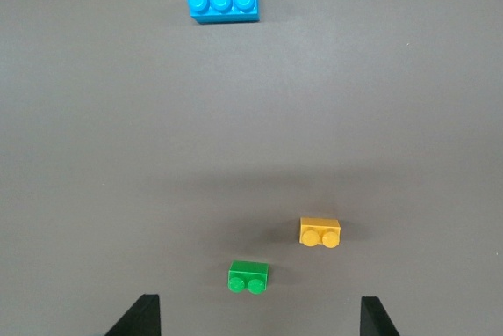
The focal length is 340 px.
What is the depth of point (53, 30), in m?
0.51
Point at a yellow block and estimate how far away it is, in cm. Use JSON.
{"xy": [317, 231], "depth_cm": 53.1}
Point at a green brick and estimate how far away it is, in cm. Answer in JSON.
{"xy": [247, 275], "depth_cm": 55.1}
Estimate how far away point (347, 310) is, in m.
0.60
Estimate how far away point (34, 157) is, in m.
0.55
